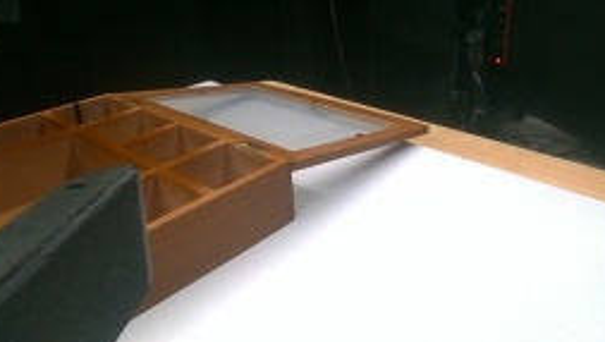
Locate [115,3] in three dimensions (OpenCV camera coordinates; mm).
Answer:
(-455, -411, 1287)

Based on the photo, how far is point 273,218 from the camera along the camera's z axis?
381 millimetres

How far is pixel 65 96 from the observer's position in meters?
1.27

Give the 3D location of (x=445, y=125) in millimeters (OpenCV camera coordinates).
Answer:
(525, -166, 1862)

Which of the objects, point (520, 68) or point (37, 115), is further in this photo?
point (520, 68)

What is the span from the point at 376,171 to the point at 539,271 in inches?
6.97

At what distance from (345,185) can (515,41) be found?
2.05m

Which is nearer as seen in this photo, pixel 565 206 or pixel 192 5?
pixel 565 206

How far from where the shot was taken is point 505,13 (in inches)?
83.16

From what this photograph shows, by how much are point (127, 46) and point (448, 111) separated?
3.609ft

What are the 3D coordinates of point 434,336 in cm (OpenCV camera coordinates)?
(7.2, 9.0, 28.4)

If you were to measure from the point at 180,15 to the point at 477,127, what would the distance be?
130.4cm

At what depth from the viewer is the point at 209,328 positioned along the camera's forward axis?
0.987 feet

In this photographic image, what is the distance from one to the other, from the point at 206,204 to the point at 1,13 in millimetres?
230

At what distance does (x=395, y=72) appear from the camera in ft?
5.41

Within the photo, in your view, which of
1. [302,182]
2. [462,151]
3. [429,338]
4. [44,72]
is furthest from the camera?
[44,72]

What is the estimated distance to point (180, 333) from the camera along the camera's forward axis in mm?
298

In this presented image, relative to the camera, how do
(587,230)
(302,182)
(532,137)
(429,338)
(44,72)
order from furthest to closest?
(532,137)
(44,72)
(302,182)
(587,230)
(429,338)

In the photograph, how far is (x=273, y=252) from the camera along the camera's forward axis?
1.192 feet

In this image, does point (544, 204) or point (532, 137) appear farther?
point (532, 137)

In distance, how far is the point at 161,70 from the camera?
1.44 m

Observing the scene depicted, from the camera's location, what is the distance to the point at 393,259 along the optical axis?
1.140 ft

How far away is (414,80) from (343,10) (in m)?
0.33
